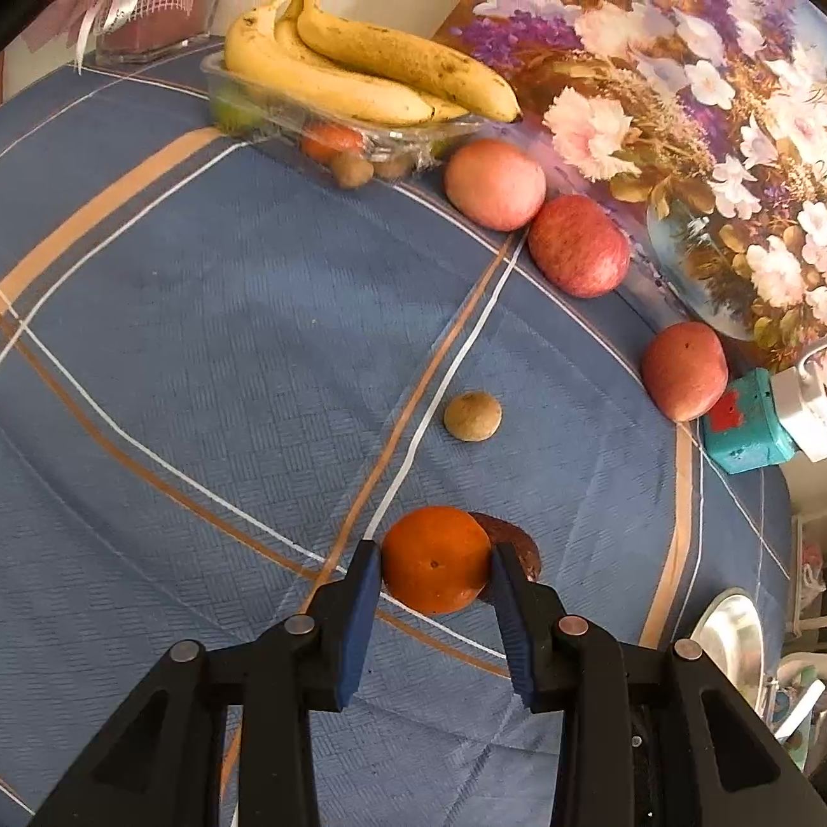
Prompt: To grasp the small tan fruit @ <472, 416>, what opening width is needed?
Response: 2.8 cm.

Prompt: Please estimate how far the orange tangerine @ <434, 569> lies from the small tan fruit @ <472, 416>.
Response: 8.3 cm.

